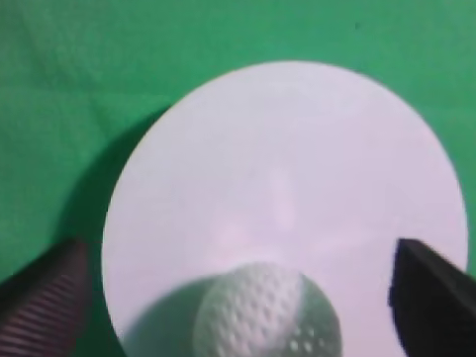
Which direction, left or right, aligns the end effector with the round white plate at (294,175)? I'm going with right.
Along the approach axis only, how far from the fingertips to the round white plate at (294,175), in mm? Estimated 53 mm.
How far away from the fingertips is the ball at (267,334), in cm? approx 2 cm
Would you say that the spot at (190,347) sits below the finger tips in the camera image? Yes.
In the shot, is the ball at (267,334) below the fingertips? Yes.
